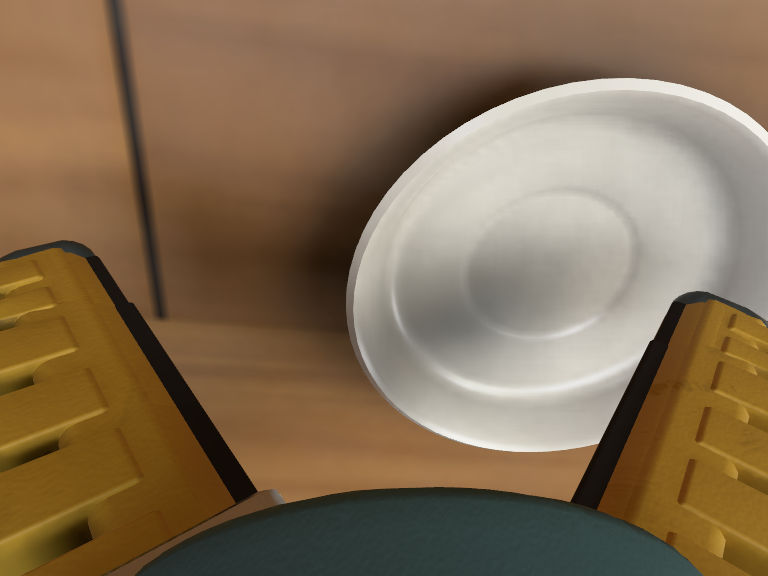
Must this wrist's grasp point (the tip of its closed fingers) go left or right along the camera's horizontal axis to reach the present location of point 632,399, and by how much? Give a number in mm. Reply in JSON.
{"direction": "right", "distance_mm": 37}

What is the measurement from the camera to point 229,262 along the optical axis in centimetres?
15.7

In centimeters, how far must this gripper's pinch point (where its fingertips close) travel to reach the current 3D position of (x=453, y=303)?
4.3

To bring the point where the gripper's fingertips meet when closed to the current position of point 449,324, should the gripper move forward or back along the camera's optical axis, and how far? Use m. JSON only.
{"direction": "forward", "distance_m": 0.042}

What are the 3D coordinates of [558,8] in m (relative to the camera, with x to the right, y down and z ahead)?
(0.038, -0.062, 0.122)

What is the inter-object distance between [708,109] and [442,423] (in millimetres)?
103

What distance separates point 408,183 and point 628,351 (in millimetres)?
94

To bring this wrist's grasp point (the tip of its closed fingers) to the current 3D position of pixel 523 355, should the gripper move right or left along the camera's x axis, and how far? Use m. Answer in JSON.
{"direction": "right", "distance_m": 0.041}

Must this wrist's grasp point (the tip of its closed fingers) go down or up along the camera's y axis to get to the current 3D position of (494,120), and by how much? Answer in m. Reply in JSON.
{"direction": "up", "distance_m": 0.041}

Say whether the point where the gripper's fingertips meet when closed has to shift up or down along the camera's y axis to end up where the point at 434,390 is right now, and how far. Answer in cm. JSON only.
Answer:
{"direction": "down", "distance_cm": 2.2}

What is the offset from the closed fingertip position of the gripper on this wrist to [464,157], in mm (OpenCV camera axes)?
(17, -38, 10)

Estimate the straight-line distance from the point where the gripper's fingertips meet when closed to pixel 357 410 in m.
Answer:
0.083

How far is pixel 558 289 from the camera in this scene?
0.514 ft

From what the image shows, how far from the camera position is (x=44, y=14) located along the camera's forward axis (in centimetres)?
12.0

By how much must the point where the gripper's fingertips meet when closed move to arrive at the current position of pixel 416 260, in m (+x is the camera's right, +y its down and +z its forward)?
(0.007, -0.016, 0.028)

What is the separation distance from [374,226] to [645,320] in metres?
0.090

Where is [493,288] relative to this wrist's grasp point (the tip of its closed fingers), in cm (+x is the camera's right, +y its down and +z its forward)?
(3.0, -0.8, 3.8)

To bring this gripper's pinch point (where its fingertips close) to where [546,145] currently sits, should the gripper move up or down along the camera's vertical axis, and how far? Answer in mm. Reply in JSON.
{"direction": "up", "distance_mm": 42}

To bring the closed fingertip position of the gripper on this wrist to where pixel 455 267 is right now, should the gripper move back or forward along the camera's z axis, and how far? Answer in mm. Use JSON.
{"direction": "forward", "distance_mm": 32}

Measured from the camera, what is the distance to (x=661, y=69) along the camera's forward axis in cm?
13.0
